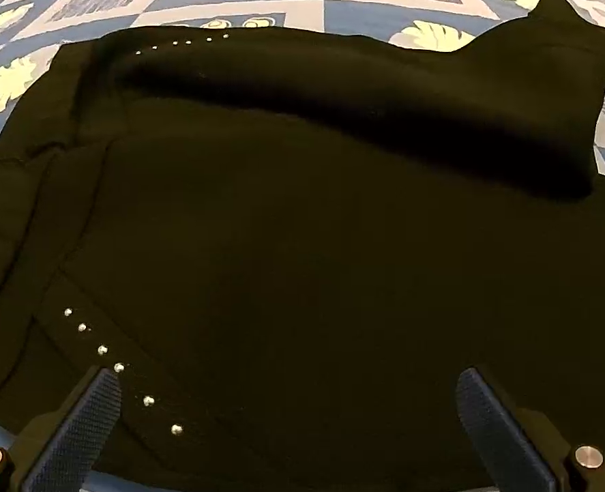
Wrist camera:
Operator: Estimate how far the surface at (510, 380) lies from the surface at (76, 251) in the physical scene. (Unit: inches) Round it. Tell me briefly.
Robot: Around 9 inches.
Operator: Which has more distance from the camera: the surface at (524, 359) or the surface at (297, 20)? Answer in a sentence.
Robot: The surface at (297, 20) is farther.
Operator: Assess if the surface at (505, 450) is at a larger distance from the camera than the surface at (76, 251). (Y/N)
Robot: N.
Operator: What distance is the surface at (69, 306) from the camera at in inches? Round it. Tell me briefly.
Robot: Close to 7 inches.
